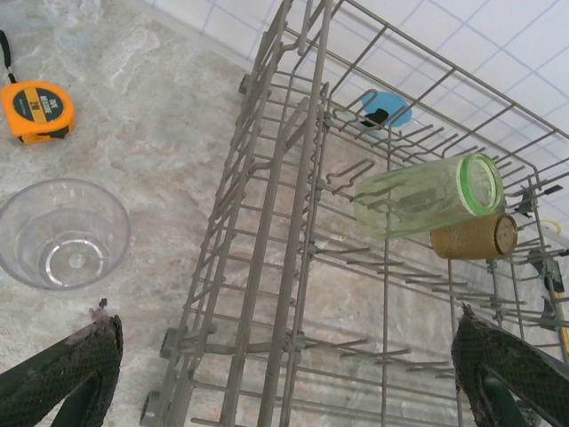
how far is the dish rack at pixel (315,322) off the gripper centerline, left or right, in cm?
right 3.4 centimetres

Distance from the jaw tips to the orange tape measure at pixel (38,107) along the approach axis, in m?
about 0.276 metres

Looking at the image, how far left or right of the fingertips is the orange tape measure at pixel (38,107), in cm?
left 24.1 centimetres

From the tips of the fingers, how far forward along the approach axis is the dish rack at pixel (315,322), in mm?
about 227 millimetres

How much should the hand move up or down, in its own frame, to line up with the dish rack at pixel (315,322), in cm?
down 21.9 centimetres

